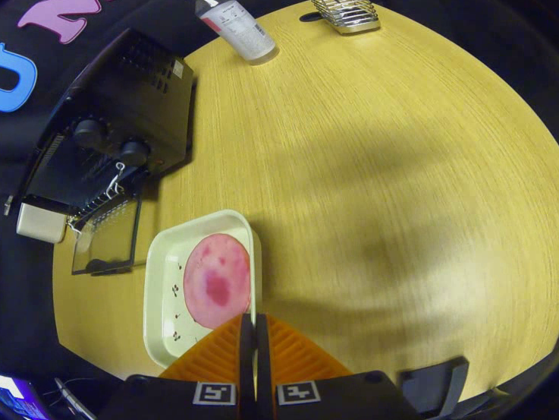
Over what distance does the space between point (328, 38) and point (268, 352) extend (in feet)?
1.317

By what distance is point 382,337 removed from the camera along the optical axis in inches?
6.33

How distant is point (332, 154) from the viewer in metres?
0.222

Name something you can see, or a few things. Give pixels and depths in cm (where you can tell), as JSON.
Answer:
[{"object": "round wooden worktop", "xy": [381, 185], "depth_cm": 19.3}, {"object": "black toaster oven", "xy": [116, 124], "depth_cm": 21.1}, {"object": "pale rectangular tray", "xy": [161, 299], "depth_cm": 21.2}, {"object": "clear bottle", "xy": [237, 22]}, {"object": "wire basket", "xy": [347, 7]}]

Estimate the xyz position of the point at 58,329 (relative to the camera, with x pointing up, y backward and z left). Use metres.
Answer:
(-0.436, -0.455, 0.692)

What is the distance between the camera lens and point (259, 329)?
0.118 metres

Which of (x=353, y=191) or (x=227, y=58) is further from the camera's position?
(x=227, y=58)

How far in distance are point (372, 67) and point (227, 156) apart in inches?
8.39

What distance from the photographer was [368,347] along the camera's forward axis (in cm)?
16.3

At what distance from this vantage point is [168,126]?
0.873 ft

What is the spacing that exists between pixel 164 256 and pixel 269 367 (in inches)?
7.29

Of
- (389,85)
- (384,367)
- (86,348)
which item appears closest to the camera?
(384,367)

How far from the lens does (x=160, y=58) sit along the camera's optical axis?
0.904 ft

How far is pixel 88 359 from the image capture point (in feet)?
1.085

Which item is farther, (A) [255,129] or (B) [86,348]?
(B) [86,348]

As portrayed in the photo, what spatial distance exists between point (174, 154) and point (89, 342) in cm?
49.1

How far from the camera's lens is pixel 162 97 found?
26.5cm

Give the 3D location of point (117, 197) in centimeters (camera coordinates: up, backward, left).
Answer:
(2.5, -31.9, 24.4)
